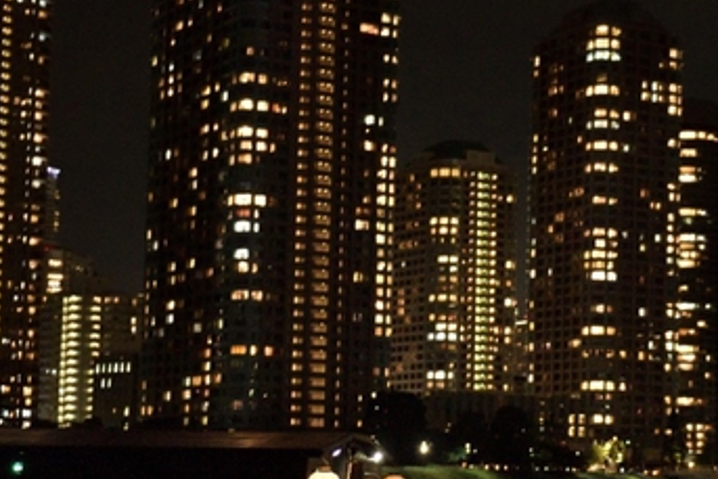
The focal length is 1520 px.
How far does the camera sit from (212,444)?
15.7 m

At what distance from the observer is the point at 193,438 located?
1587 centimetres

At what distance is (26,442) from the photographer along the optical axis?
53.6 feet

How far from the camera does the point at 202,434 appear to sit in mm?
16006

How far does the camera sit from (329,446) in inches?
612

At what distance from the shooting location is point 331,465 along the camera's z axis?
15641 millimetres

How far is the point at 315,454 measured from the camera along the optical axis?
15.6 metres

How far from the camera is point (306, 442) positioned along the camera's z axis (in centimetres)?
1563

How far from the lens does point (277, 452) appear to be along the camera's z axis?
15.6 metres
